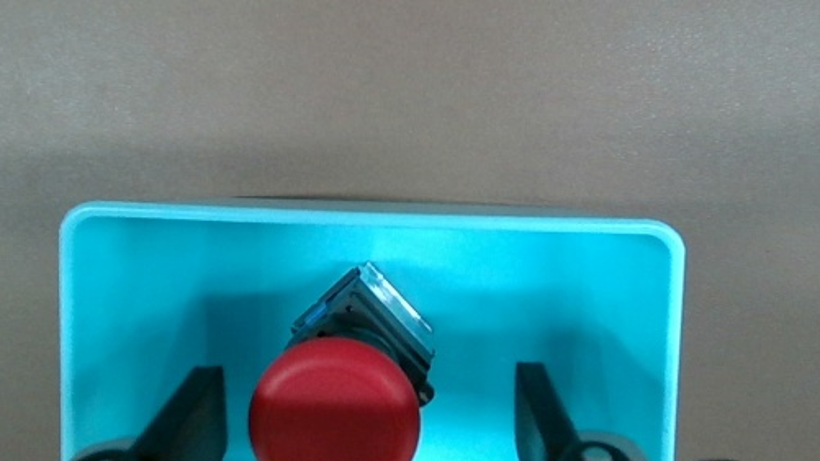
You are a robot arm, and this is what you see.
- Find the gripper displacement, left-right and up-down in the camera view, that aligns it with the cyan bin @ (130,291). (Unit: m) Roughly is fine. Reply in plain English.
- Centering the claw on the cyan bin @ (130,291) means moving it 0.06 m to the left and 0.02 m up.
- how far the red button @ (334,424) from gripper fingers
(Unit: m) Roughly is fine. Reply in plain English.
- The red button @ (334,424) sits 0.03 m from the gripper's fingertips.
